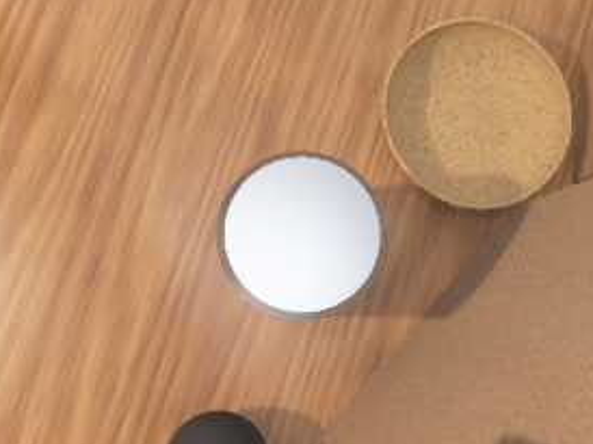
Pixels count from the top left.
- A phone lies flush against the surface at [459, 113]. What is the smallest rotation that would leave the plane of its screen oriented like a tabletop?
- 0°
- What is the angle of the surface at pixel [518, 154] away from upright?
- 59°
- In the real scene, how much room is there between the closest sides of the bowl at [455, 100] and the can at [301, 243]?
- 4.3 centimeters
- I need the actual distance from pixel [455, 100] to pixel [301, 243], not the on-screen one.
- 18.4 centimeters
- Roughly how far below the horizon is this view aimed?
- 81°
